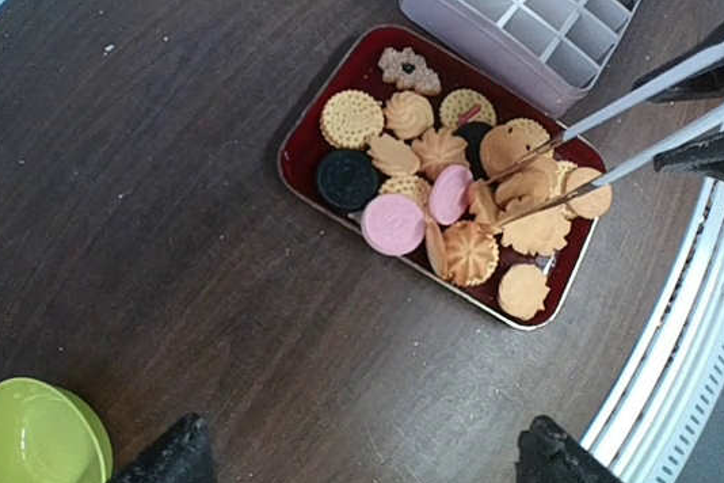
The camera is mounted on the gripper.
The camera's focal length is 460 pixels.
Looking at the image, the dark red tray at x=303, y=149 is positioned relative to the grey compartment box at x=537, y=16 in this vertical direction: down.
Horizontal centring requires the lime green bowl at x=44, y=448 to move toward the right.
The vertical direction in the image that takes the gripper away from the lime green bowl at x=44, y=448 is up.
To reach the lime green bowl at x=44, y=448, the dark red tray at x=303, y=149 would have to move horizontally in the image, toward the left.
The lime green bowl at x=44, y=448, when compared with the tan cookie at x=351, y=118 in the photo, sits on the left.
